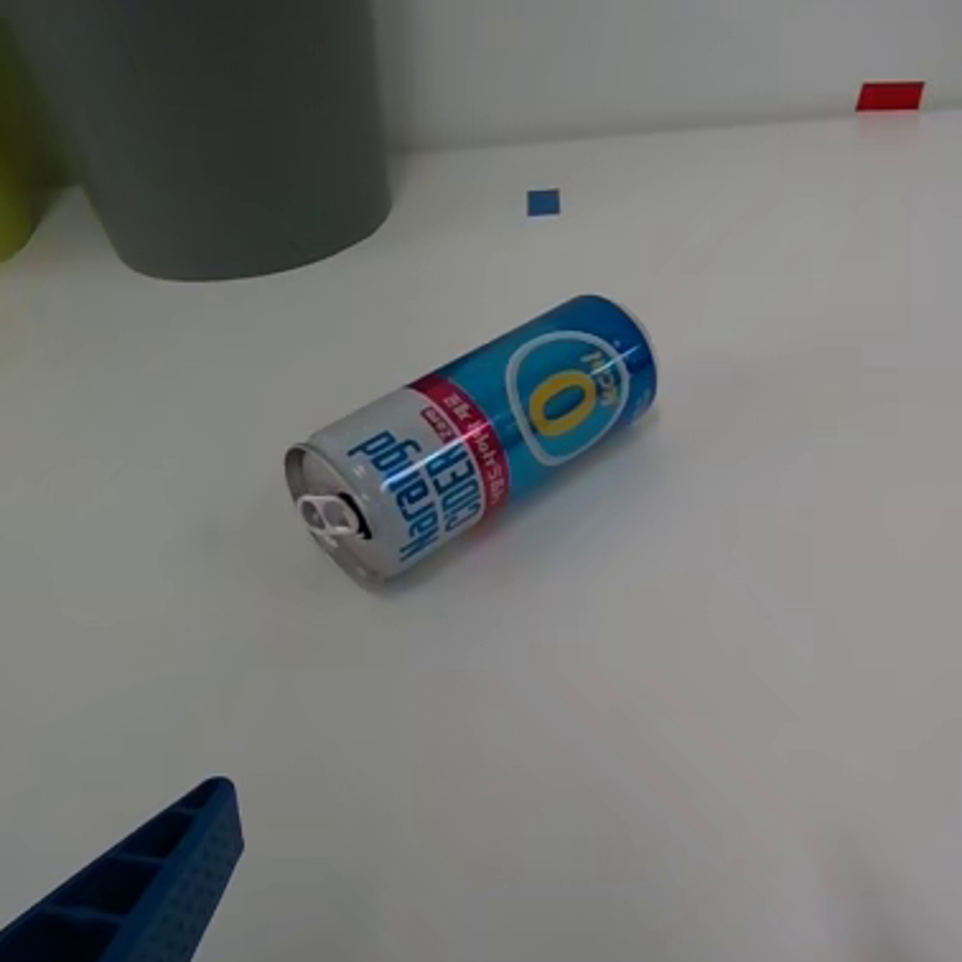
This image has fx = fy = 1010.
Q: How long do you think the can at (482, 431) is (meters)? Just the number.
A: 0.136
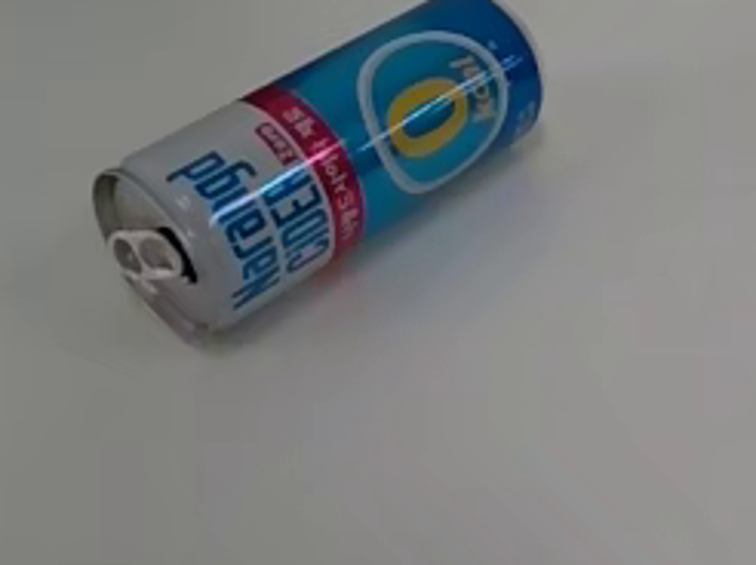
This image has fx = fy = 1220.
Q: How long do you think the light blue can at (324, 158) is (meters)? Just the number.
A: 0.137
